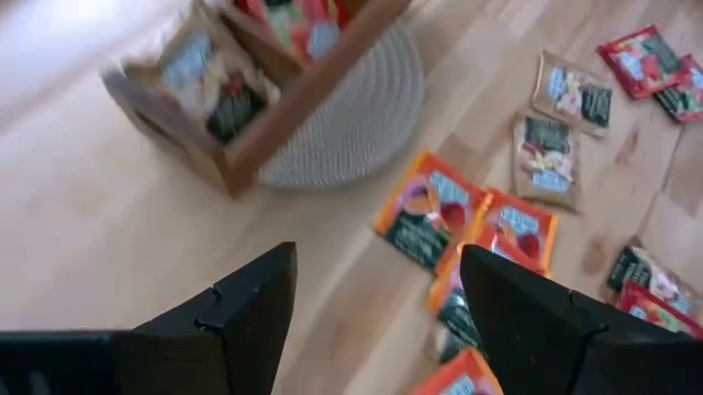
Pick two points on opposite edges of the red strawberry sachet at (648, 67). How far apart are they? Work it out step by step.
True size: about 6.4 cm
Endpoints: (625, 36), (663, 88)
Size in the image = sqrt((663 - 625)^2 + (88 - 36)^2) = 64 px
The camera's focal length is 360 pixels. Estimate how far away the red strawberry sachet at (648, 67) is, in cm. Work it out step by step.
Distance from the camera = focal length * true size / size in the image = 360 * 6.4 / 64 = 36.0 cm
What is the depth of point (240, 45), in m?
0.219
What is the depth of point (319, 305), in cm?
22.8
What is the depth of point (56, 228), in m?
0.208
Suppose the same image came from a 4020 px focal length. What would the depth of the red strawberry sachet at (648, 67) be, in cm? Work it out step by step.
Distance from the camera = focal length * true size / size in the image = 4020 * 6.4 / 64 = 402.0 cm
